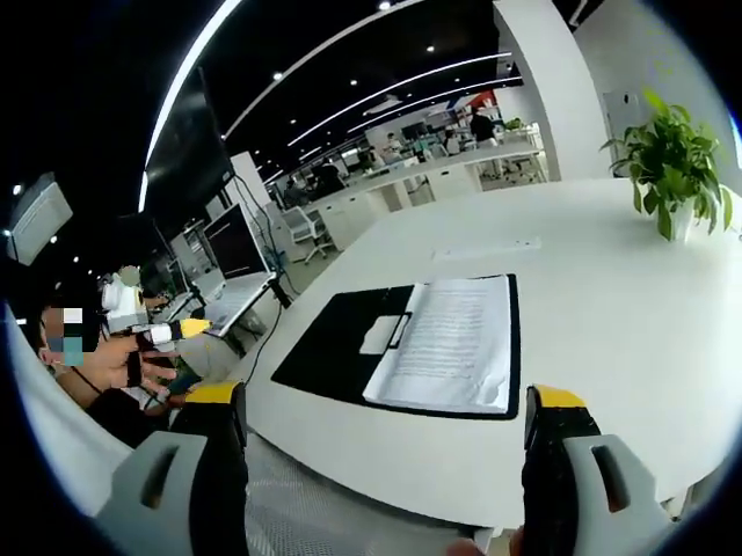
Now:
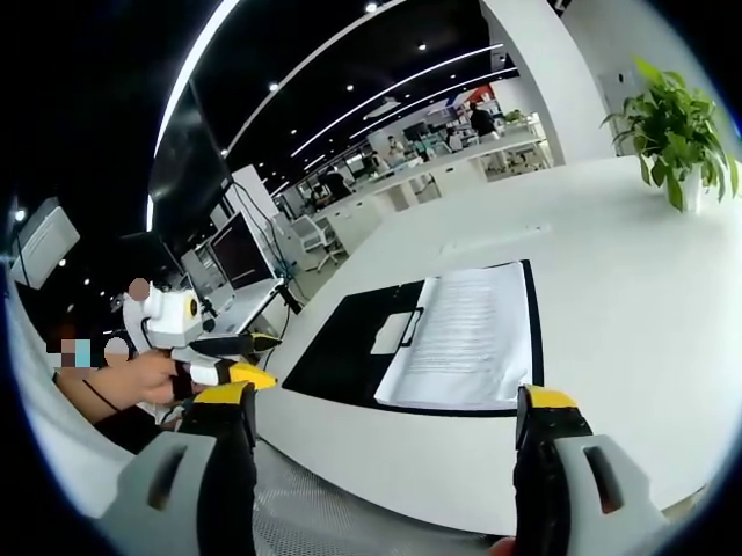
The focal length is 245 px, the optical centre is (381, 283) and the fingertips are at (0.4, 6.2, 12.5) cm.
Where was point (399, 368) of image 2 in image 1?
[386, 369]
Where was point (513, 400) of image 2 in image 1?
[491, 405]
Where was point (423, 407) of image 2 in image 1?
[408, 406]
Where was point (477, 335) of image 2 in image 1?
[461, 342]
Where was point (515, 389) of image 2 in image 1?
[494, 395]
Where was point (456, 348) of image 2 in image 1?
[441, 353]
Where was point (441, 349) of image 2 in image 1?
[427, 353]
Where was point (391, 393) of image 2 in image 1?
[378, 392]
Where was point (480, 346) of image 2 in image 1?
[464, 354]
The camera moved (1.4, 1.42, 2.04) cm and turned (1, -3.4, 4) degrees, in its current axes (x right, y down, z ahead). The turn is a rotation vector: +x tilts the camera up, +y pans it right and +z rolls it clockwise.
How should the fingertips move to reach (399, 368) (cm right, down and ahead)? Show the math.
Match in image 1: (386, 369)
Lens distortion: small
With the camera's turn undone = (386, 369) rotated by (-1, 3.4, -4) degrees = (407, 373)
Shift in x = 407 - 399 = 8 px, too small to triangulate
Estimated depth: about 36.0 cm
Right of the camera: about 2.8 cm
Down from the camera: about 13.2 cm
Offset = (right, down, depth) - fingertips = (2.8, 13.2, 36.0) - (0.4, 6.2, 12.5) = (2.4, 7.0, 23.5) cm
Between the fingers? no
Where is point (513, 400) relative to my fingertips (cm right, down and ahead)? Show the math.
Match in image 1: (491, 405)
Lens distortion: too large to triangulate
Estimated depth: about 22.5 cm
Right of the camera: about 14.9 cm
Down from the camera: about 13.3 cm
Offset = (right, down, depth) - fingertips = (14.9, 13.3, 22.5) - (0.4, 6.2, 12.5) = (14.5, 7.1, 10.0) cm
Between the fingers? no
